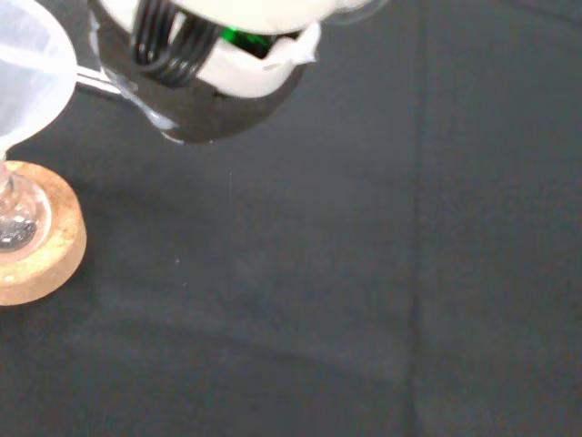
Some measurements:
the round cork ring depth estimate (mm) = 296
